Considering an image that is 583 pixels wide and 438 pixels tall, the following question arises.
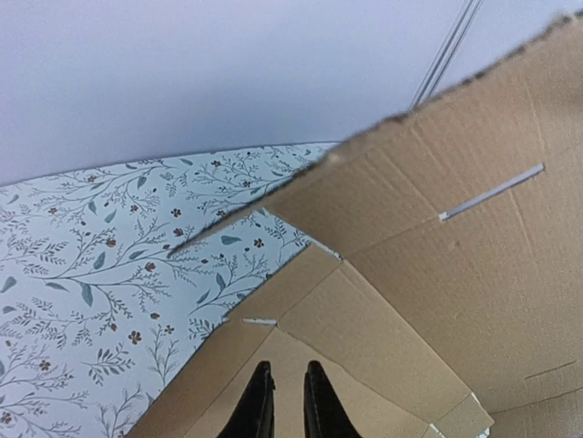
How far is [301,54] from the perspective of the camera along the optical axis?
1.713 ft

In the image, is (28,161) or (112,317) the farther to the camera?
(28,161)

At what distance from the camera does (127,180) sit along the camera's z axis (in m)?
0.492

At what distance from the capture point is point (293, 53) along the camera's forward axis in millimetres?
514

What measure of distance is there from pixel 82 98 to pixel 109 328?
34.4 centimetres

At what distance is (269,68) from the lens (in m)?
0.519

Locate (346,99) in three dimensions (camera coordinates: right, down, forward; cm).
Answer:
(13.2, -26.0, 66.8)

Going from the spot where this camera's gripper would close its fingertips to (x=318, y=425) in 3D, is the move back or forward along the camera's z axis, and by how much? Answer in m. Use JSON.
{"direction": "back", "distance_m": 0.032}

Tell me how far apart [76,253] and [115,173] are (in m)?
0.174

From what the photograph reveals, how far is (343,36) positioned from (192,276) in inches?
19.83

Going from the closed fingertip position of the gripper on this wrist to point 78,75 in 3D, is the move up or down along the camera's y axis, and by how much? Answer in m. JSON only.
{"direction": "up", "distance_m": 0.259}

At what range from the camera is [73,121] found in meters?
0.407

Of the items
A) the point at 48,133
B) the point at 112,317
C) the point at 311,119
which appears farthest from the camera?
the point at 311,119

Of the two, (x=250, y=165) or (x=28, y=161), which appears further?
(x=250, y=165)

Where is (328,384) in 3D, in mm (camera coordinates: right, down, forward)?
(11, 47, 77)

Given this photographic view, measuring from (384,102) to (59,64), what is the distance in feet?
2.313

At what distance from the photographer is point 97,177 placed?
47.5cm

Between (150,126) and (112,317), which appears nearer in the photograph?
(112,317)

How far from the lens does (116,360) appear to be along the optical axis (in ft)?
1.002

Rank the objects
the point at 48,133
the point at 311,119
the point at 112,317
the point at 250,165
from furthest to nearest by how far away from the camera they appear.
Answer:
the point at 311,119 > the point at 250,165 > the point at 48,133 > the point at 112,317

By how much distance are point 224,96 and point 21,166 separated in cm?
39.4

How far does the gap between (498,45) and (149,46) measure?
0.741 meters

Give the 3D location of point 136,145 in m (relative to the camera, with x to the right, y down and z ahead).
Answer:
(-0.277, -0.125, 0.509)

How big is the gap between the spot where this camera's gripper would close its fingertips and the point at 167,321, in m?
0.321

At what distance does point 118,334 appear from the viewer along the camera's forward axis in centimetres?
32.8

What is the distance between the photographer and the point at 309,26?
18.93 inches

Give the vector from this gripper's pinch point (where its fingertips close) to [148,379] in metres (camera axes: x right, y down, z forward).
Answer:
(-0.166, 0.141, 0.213)
